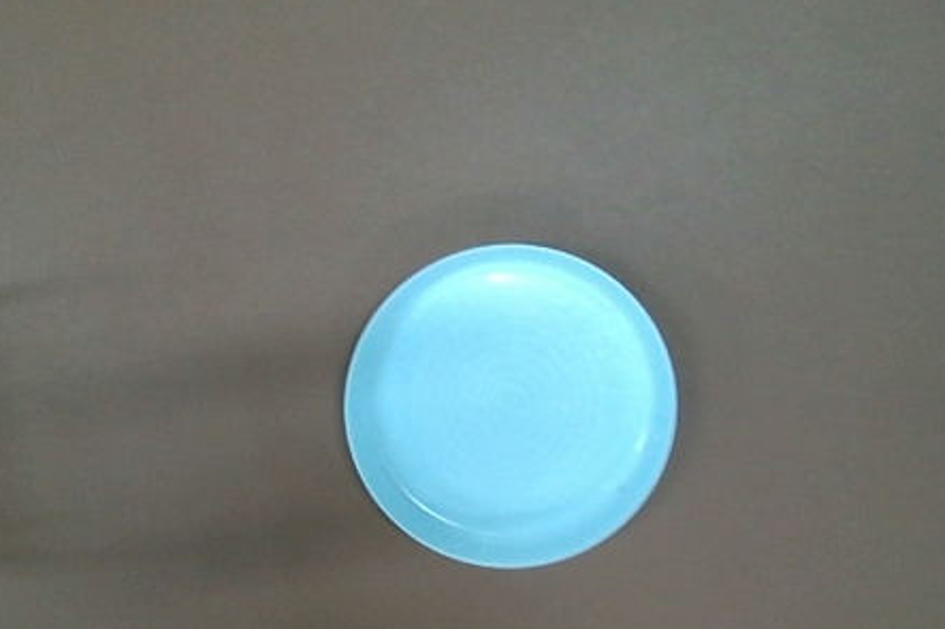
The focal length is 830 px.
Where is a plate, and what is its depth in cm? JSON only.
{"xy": [513, 382], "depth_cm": 47.7}
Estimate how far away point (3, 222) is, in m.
0.482
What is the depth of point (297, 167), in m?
0.462
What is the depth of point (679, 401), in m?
0.475
